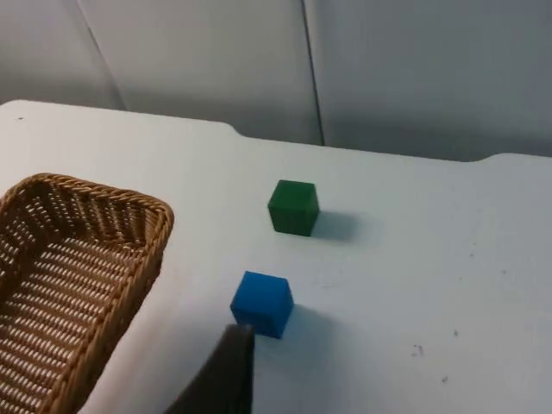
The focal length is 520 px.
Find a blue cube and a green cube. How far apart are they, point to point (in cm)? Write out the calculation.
Blue cube: at (263, 302), depth ≈ 55.7 cm
Green cube: at (293, 208), depth ≈ 64.8 cm
Offset across the image ≈ 10.8 cm
Depth offset = 64.8 - 55.7 = 9.1 cm
Distance = √(offset across the image² + depth offset²) = √(10.8² + 9.1²) = 14.1 cm
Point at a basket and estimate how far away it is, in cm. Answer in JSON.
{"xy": [70, 276], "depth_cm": 57.9}
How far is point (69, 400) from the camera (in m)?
0.415
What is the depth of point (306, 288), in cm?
62.0
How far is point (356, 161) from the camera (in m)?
0.761
